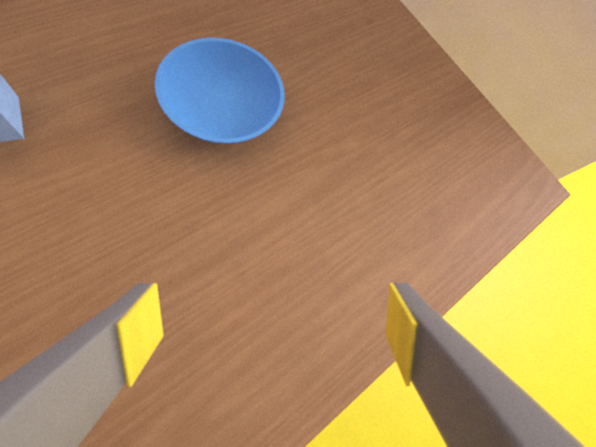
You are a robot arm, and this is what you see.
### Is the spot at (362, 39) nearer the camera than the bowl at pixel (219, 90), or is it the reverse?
The bowl at pixel (219, 90)

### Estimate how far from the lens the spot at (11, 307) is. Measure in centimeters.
19.1 cm

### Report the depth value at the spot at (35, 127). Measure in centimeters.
22.7 cm

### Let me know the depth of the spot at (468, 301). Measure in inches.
40.6 in

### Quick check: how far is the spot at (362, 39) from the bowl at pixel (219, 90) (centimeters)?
14.8 cm

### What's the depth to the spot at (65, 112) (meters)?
0.234 m

